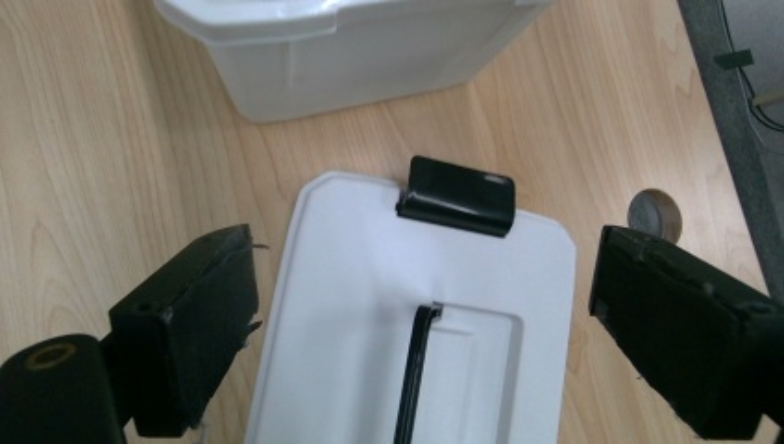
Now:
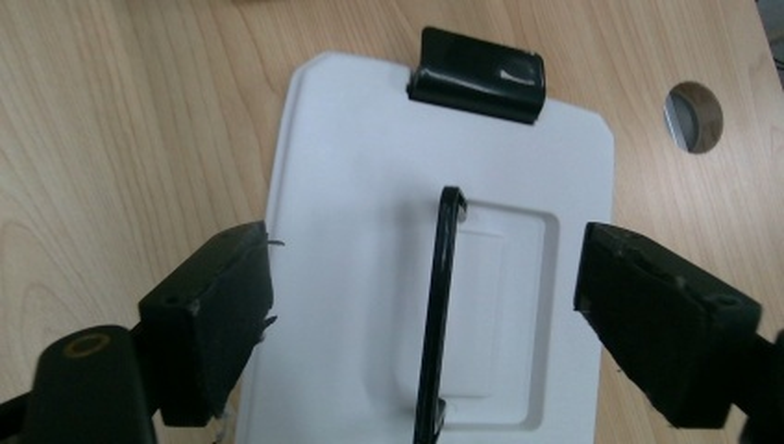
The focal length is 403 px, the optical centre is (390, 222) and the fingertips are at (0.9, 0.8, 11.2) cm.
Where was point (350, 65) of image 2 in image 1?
[350, 186]
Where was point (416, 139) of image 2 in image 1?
[402, 250]
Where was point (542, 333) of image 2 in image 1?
[505, 418]
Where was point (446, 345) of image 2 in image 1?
[416, 425]
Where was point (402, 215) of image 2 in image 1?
[384, 315]
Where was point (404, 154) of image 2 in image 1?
[390, 263]
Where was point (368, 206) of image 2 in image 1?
[356, 308]
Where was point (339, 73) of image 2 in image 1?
[340, 192]
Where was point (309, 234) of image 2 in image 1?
[304, 332]
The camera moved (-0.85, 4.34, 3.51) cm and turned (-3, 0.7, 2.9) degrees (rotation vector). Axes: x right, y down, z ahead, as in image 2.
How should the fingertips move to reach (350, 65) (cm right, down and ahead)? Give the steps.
In image 1: (350, 186)
Lens distortion: small
With the camera's turn undone = (350, 186) rotated by (3, -0.7, -2.9) degrees = (342, 167)
Disparity in y = 167 - 65 = 102 px
Pixels from centre = 167 - 222 = -55 px
Depth = (focal length × move down - pixels from centre × move ahead) / disparity = (403 × 4.34 - (-55) × 3.51) / 102 = (1749.02 - (-193.05)) / 102 = 1942.07 / 102 = 19.0 cm
Right of the camera = (x - centre x) × depth / focal length = (350 - 390) × 19.0 / 403 = -1.9 cm
Down from the camera = (y - centre y) × depth / focal length = (65 - 222) × 19.0 / 403 = -7.4 cm
From the fingertips = (right, down, depth) - fingertips = (-1.9, -7.4, 19.0) - (0.9, 0.8, 11.2) = (-2.8, -8.2, 7.8) cm
Between the fingers? no
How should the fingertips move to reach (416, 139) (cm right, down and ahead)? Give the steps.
In image 1: (402, 250)
Lens distortion: small
With the camera's turn undone = (402, 250) rotated by (3, -0.7, -2.9) degrees = (398, 228)
Disparity in y = 228 - 139 = 89 px
Pixels from centre = 228 - 222 = 6 px
Depth = (focal length × move down - pixels from centre × move ahead) / disparity = (403 × 4.34 - 6 × 3.51) / 89 = (1749.02 - 21.06) / 89 = 1727.96 / 89 = 19.4 cm
Right of the camera = (x - centre x) × depth / focal length = (416 - 390) × 19.4 / 403 = 1.3 cm
Down from the camera = (y - centre y) × depth / focal length = (139 - 222) × 19.4 / 403 = -4.0 cm
From the fingertips = (right, down, depth) - fingertips = (1.3, -4.0, 19.4) - (0.9, 0.8, 11.2) = (0.4, -4.8, 8.2) cm
Between the fingers? no
